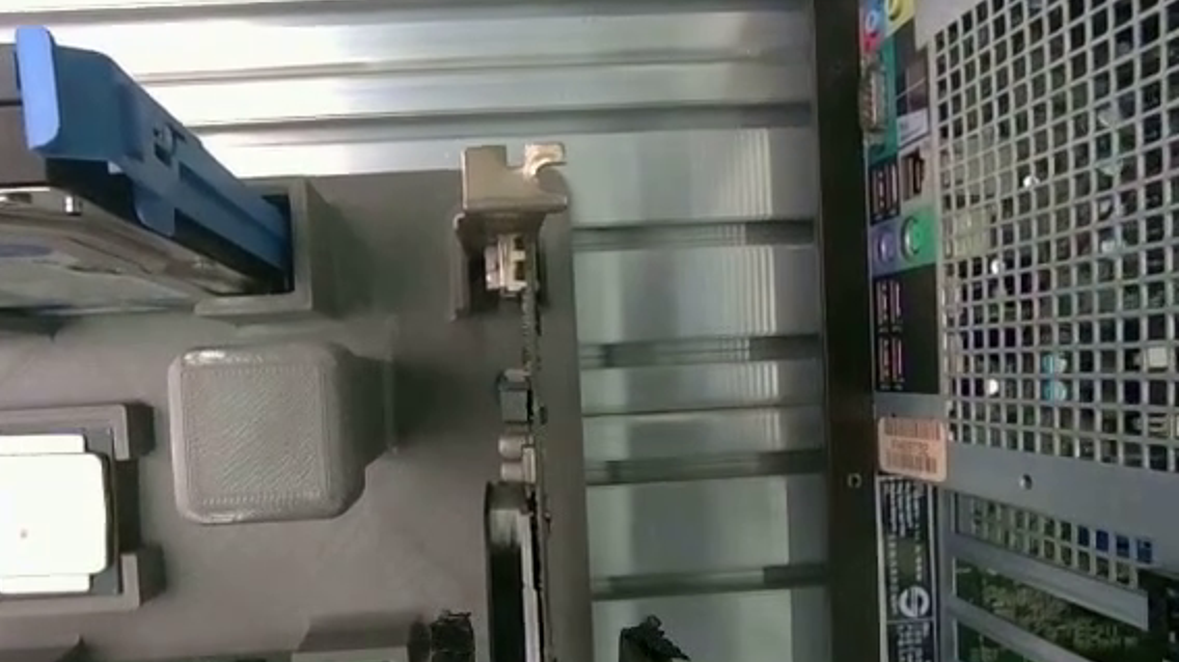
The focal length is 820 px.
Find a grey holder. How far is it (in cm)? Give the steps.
Position in the image: (277, 426)
Edge pixels: (274, 345), (282, 520)
Apparent size = sqrt((282 - 274)^2 + (520 - 345)^2) = 175 px
Actual size ≈ 2.8 cm
Depth = focal length * actual size / apparent size = 820 * 2.8 / 175 = 13.1 cm
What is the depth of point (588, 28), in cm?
27.5
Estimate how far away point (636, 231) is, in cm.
27.7
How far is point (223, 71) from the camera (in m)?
0.27
